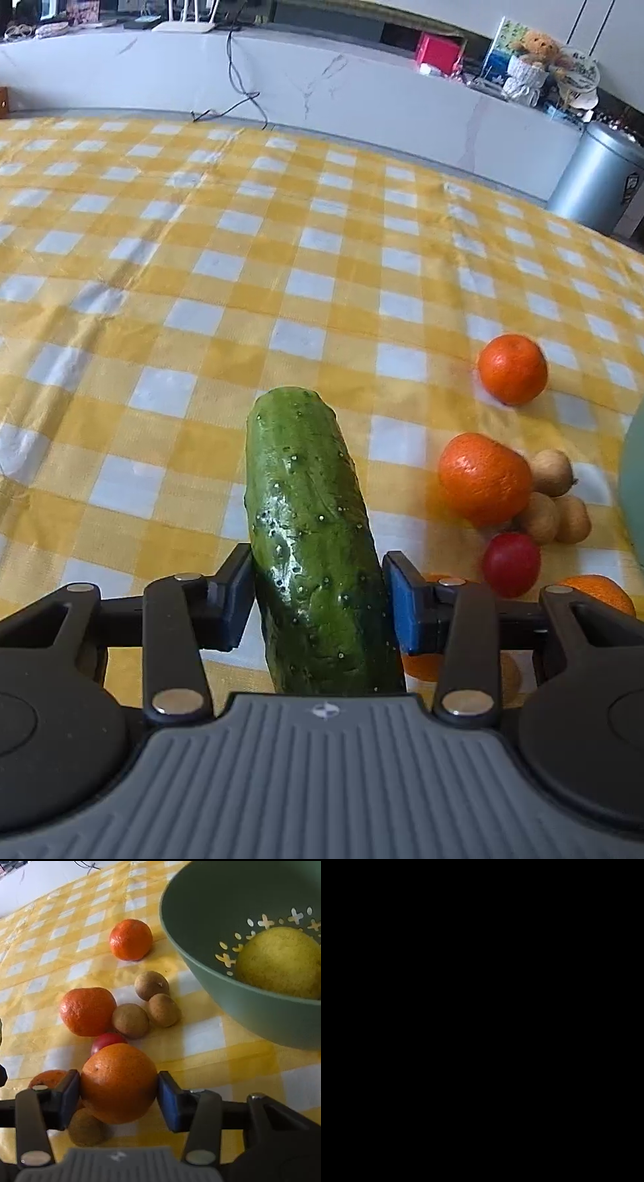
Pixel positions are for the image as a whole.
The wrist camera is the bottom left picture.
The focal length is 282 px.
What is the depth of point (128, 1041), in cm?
22.0
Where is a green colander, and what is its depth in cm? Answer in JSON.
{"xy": [206, 968], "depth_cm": 12.1}
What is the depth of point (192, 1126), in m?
0.07
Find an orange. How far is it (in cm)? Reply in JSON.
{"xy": [119, 1082], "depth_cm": 12.5}
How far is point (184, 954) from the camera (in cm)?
13.2
